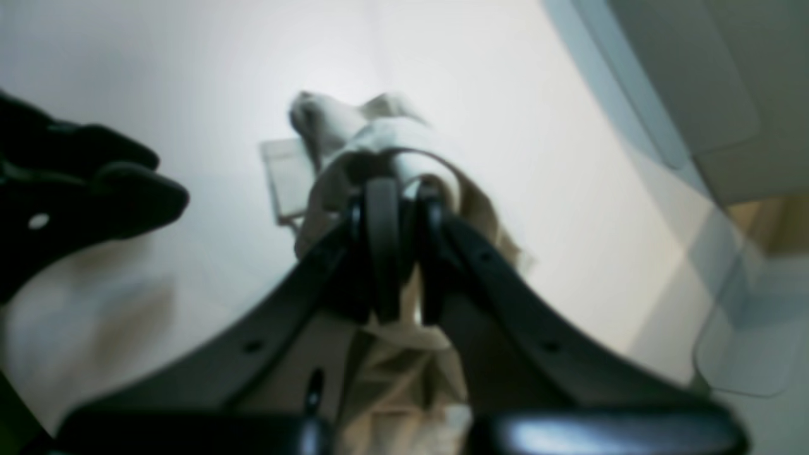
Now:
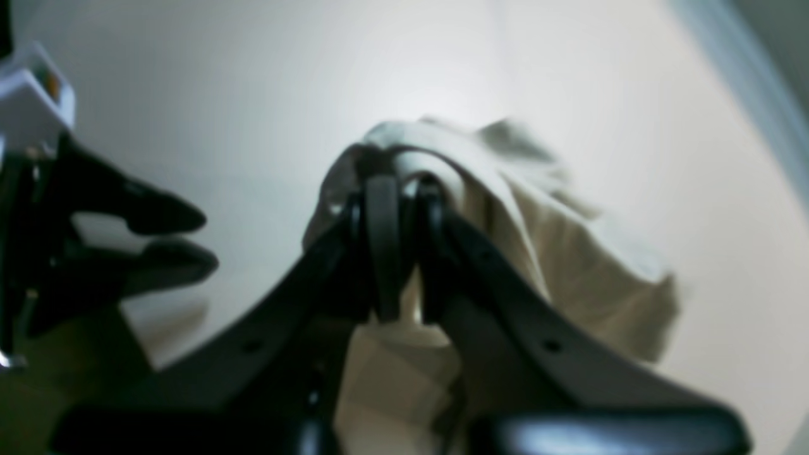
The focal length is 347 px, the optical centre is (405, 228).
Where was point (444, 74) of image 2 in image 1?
[300, 36]
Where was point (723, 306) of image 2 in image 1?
[565, 237]
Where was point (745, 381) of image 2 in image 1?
[583, 294]
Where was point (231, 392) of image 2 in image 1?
on the gripper
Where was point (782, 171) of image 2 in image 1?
[607, 120]
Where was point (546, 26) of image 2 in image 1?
out of view
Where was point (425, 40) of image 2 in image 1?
out of view
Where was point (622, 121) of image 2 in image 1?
[477, 81]
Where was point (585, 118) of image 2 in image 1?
[444, 79]
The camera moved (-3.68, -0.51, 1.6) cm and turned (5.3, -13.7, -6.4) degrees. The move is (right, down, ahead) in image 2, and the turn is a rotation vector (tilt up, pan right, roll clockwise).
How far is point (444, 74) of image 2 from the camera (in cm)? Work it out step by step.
Match in image 1: (300, 36)
Lens distortion: small
With the camera's turn undone = (300, 36) rotated by (-5.3, 13.7, 6.4) degrees = (407, 77)
Disparity in x = 407 - 444 = -37 px
Pixels from centre = 407 - 405 = 2 px
Depth = (focal length * move right - pixels from centre * move ahead) / disparity = (347 * (-3.68) - 2 * 1.6) / (-37) = (-1276.96 - 3.2) / (-37) = -1280.16 / (-37) = 34.6 cm
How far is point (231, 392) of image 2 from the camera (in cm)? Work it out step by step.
Match in image 1: it moves with the camera, so can't triangulate
Depth: about 4.7 cm
